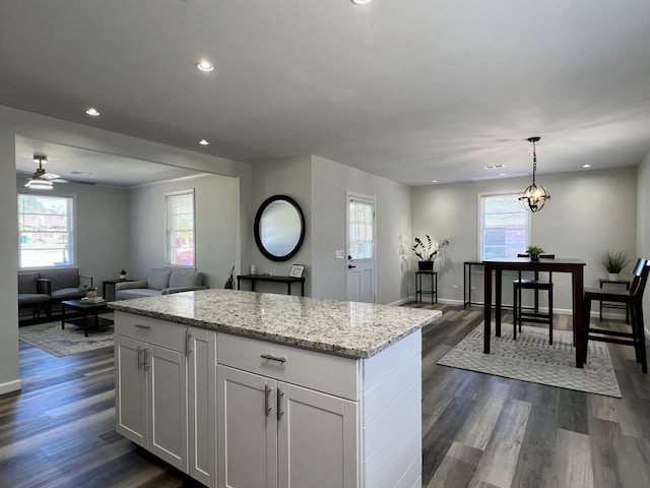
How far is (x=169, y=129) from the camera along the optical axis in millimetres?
3787

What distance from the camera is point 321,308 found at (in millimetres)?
2104

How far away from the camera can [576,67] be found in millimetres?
2453

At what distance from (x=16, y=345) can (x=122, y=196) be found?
17.1 feet

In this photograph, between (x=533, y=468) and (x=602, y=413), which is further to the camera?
(x=602, y=413)

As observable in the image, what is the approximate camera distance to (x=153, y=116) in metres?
3.38

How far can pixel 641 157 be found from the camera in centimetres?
512

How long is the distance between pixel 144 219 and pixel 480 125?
6.69 metres

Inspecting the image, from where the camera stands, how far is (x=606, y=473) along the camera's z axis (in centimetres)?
203

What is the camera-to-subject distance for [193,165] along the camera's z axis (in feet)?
15.7

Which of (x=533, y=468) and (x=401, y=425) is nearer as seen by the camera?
(x=401, y=425)

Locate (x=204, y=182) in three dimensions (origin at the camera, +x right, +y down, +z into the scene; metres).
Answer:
(-2.18, -1.11, 6.56)

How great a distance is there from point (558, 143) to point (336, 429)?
4516 millimetres

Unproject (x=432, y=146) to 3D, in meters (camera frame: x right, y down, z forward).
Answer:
(1.34, -1.21, 4.54)

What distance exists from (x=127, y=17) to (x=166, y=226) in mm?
5753

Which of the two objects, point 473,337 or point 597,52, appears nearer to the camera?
point 597,52

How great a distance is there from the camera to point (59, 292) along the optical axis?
6.36m

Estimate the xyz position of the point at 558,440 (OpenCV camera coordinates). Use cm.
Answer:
(152, 128, 236)

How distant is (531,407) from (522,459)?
0.81 m

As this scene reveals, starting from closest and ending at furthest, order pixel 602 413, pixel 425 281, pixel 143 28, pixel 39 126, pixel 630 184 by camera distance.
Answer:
pixel 143 28 → pixel 602 413 → pixel 39 126 → pixel 630 184 → pixel 425 281

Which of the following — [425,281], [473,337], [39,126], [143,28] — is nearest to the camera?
[143,28]

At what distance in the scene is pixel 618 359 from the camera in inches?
155

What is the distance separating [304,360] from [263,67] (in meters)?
1.97
